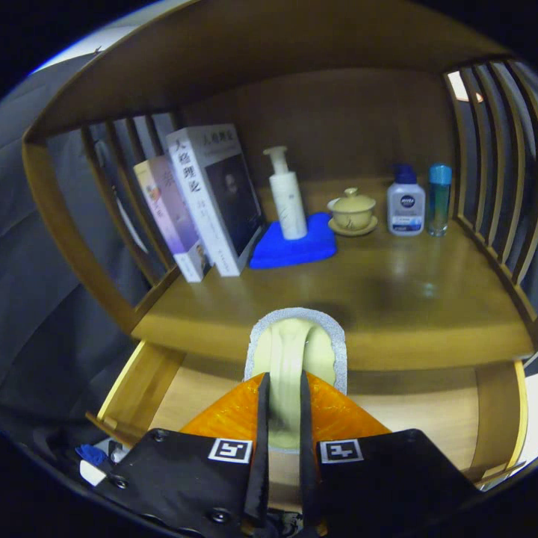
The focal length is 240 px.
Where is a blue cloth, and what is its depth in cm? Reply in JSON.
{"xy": [279, 252], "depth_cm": 37.8}
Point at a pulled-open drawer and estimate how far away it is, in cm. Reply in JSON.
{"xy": [462, 404], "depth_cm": 22.3}
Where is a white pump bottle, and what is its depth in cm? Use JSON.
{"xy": [286, 195], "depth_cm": 36.5}
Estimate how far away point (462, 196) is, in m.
0.352
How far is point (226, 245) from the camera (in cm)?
34.8
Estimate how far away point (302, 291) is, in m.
0.325
